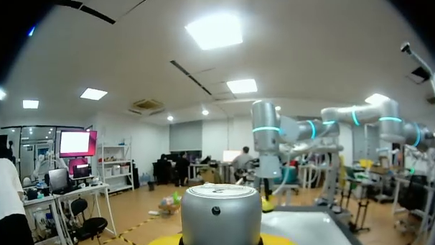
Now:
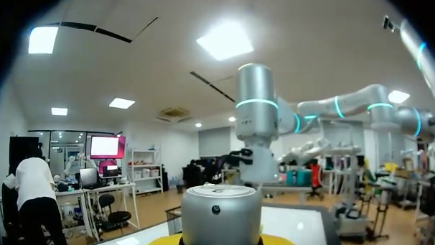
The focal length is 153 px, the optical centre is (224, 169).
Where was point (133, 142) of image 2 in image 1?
[103, 137]
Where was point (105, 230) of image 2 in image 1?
[80, 238]
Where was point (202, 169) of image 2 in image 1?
[173, 164]
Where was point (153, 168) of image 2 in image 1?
[123, 164]
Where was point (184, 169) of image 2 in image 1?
[154, 164]
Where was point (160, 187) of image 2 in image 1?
[131, 185]
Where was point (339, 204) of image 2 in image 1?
[320, 199]
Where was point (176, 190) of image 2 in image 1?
[147, 186]
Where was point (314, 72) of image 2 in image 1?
[298, 71]
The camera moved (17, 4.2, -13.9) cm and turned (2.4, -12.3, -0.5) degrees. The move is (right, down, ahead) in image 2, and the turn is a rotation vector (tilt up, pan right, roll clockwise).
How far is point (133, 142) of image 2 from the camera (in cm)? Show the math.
Match in image 1: (103, 137)
Lens distortion: too large to triangulate
Depth ≈ 443.1 cm
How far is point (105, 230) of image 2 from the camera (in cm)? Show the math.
Match in image 1: (80, 238)
Lens distortion: too large to triangulate
Depth ≈ 174.0 cm
